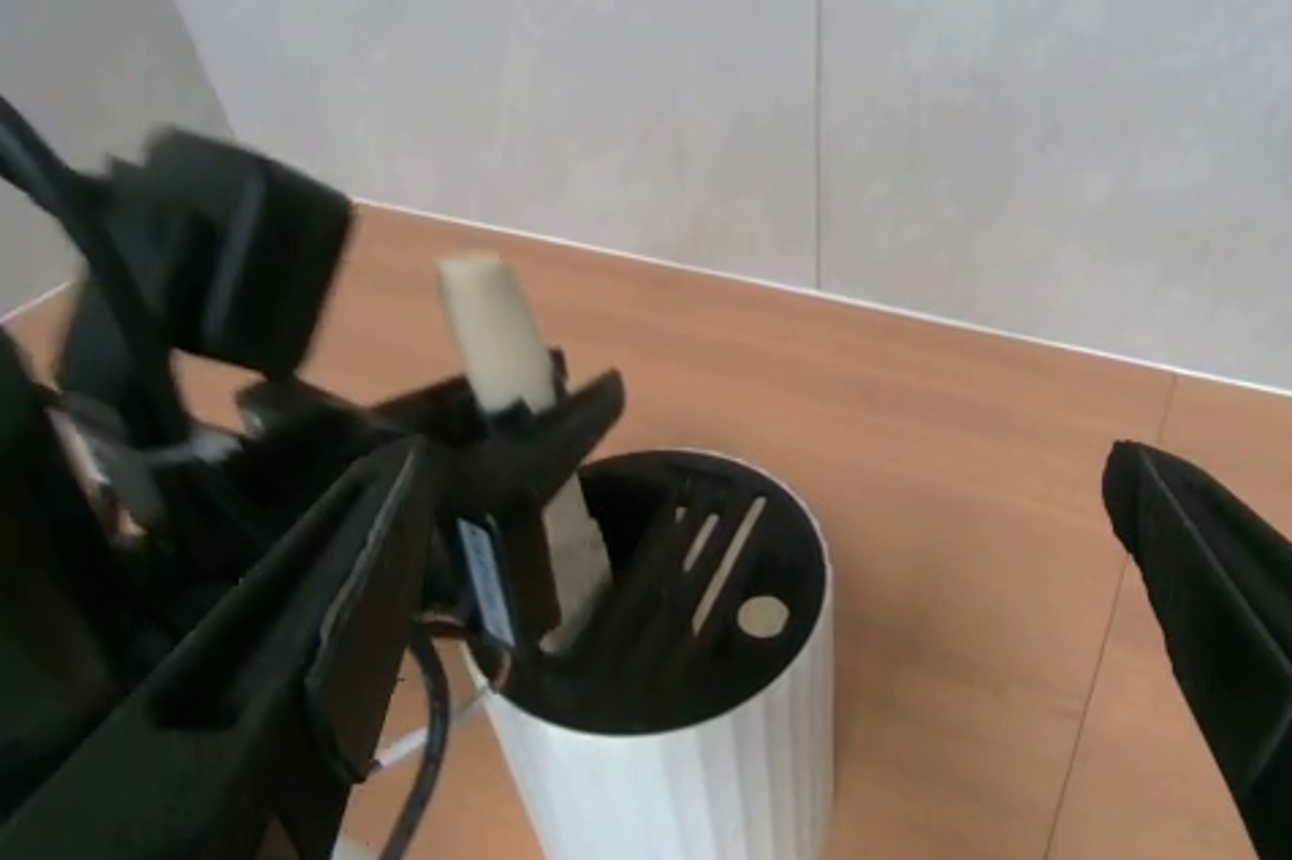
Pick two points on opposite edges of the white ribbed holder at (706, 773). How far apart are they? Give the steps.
True span ≈ 13.6 cm
Edge pixels: (546, 851), (832, 712)
Span in the image = √((832 - 546)² + (851 - 712)²) = 318 px
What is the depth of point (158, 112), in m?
0.955
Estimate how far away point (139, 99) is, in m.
0.941
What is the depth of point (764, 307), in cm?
81.1
